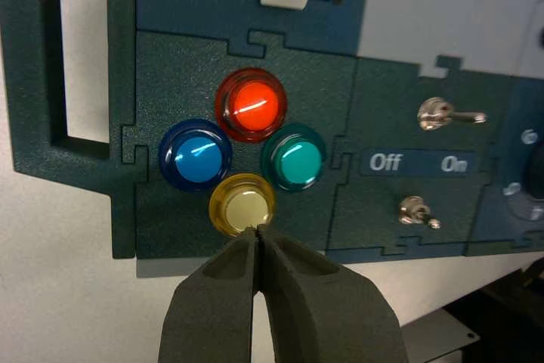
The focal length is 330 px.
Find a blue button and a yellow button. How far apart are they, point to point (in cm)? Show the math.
Blue button: at (196, 155), depth: about 13.9 cm
Yellow button: at (240, 205), depth: about 15.1 cm
Offset in the image plane: about 2.9 cm
Depth offset = 15.1 - 13.9 = 1.2 cm
Straight-line distance = sqrt(offset in the image plane^2 + depth offset^2) = sqrt(2.9^2 + 1.2^2) = 3.1 cm
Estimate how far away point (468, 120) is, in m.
0.17
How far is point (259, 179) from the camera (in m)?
0.15
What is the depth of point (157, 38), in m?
0.13
